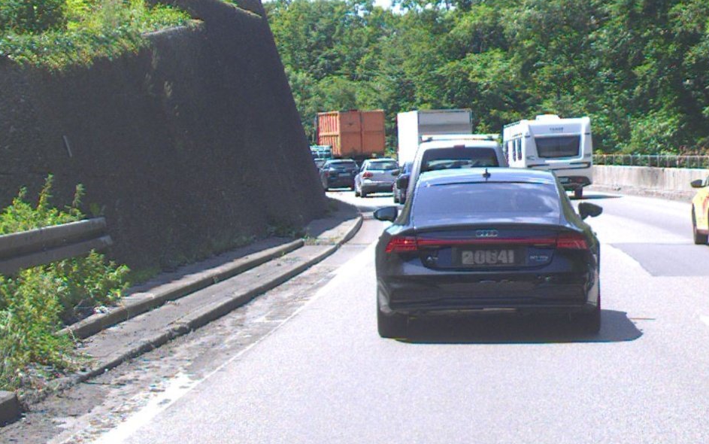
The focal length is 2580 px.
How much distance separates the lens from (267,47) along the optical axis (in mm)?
54205

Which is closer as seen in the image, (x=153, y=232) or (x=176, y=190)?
(x=153, y=232)

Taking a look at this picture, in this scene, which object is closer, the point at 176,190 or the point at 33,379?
the point at 33,379

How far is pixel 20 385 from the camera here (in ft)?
49.4

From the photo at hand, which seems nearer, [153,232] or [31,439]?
[31,439]

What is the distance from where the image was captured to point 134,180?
28.7m

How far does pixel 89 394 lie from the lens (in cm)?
1648

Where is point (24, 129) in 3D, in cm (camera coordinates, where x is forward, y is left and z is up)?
(2510, 319, 89)

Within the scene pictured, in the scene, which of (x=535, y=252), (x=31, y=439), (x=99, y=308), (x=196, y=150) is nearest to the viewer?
(x=31, y=439)

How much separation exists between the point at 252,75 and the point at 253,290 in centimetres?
1823

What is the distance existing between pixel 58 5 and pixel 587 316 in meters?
12.4

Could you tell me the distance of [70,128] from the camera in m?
25.5

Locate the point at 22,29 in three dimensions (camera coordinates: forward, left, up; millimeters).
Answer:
(30804, 3933, 2264)

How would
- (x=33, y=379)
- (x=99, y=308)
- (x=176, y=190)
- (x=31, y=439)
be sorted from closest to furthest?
1. (x=31, y=439)
2. (x=33, y=379)
3. (x=99, y=308)
4. (x=176, y=190)

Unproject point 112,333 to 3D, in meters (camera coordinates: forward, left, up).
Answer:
(21.09, 1.96, -0.89)

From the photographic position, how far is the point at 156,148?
102 ft

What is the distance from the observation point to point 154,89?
3290 centimetres

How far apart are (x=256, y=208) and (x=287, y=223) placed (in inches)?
154

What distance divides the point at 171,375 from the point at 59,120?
23.3 ft

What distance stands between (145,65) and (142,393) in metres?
16.1

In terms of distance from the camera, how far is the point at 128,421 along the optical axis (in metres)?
15.3

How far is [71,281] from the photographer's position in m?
22.3

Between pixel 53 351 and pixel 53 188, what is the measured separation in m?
7.55
